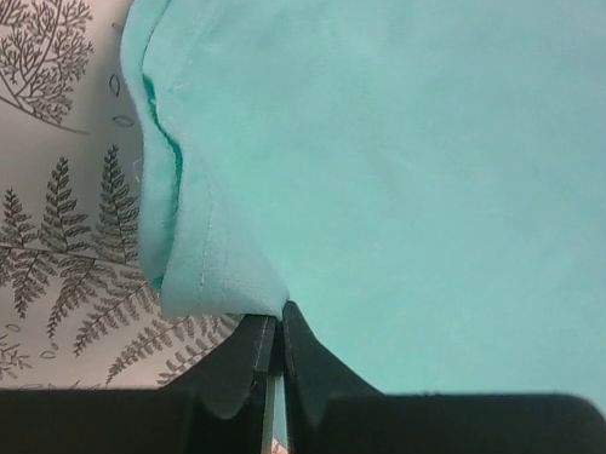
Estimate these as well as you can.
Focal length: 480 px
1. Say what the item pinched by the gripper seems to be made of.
Soft fabric
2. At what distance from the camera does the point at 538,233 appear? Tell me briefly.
I'd estimate 25.2 cm.
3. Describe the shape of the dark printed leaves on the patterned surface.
They are feathery fern-like fronds with many small leaflets along a central stem.
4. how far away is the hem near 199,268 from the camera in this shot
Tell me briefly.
Approximately 13.9 cm.
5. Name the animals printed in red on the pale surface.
No animals; the print is dark grey plants.
